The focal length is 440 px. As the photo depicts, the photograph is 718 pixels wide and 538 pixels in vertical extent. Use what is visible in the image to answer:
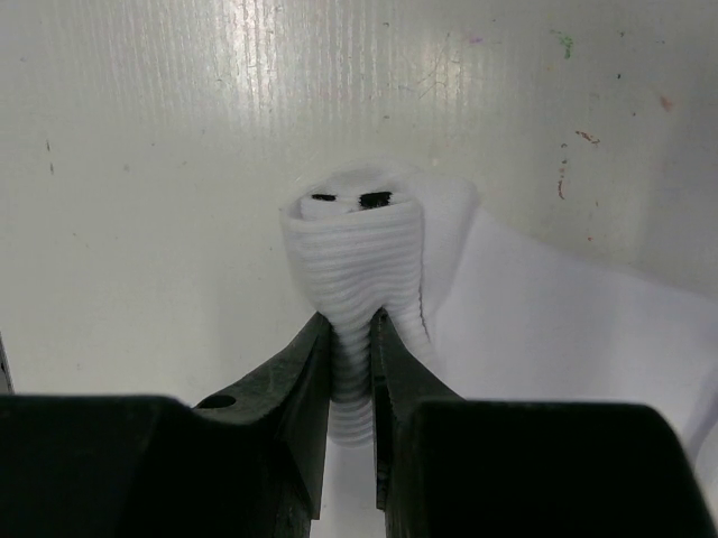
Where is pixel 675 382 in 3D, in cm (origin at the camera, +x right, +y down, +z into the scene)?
(11.8, 4.5, 16.7)

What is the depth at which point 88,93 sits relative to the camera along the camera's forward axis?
0.498ft

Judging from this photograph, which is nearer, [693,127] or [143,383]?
[693,127]

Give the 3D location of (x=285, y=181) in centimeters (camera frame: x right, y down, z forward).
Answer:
(-2.9, -3.0, 15.6)

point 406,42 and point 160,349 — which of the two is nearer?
point 406,42

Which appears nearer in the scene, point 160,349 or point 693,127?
point 693,127

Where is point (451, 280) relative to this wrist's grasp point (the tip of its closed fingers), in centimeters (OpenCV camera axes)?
(3.6, -1.3, 1.1)

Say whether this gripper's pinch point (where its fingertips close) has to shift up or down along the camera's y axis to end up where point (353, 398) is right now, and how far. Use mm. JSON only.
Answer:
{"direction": "down", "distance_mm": 22}

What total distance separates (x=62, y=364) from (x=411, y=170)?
0.514 feet

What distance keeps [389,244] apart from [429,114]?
0.049 meters

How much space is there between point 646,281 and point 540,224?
0.045 meters

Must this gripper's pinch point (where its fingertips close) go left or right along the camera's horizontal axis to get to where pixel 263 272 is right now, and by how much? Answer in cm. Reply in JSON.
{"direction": "left", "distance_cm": 3.4}

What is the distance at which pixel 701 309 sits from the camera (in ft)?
0.528

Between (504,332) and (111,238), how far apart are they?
151 millimetres

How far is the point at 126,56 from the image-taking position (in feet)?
0.488

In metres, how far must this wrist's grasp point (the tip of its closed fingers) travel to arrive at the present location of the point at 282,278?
0.033

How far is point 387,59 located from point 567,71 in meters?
0.060

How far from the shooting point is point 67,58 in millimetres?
150

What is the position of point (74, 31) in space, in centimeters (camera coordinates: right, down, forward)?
(-9.9, -8.0, 14.8)

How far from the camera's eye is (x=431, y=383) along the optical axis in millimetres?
87

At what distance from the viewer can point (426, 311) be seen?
162 mm

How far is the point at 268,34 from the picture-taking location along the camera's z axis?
5.75 inches

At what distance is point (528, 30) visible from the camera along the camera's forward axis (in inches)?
5.64

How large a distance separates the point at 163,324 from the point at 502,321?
129mm

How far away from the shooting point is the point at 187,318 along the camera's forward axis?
168mm
